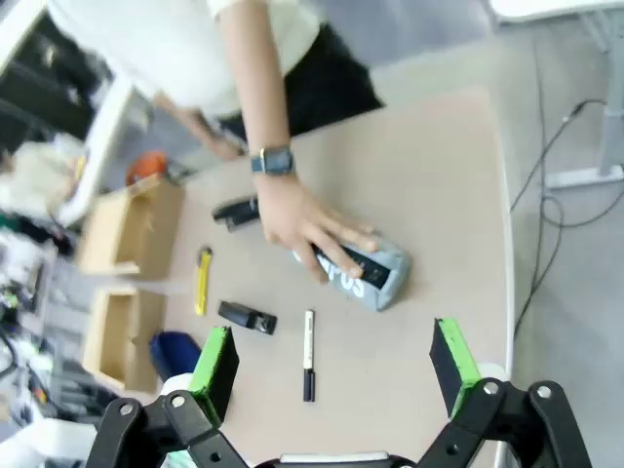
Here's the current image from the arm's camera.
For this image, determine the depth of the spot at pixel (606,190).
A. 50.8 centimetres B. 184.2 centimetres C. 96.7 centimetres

C

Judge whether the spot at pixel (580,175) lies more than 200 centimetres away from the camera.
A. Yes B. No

B

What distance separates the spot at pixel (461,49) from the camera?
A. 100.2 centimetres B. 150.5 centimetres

B

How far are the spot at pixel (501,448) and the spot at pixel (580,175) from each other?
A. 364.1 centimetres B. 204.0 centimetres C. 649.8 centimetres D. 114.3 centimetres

D

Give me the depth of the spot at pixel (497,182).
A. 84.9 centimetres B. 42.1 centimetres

B

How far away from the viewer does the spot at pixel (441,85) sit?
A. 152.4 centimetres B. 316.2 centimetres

A

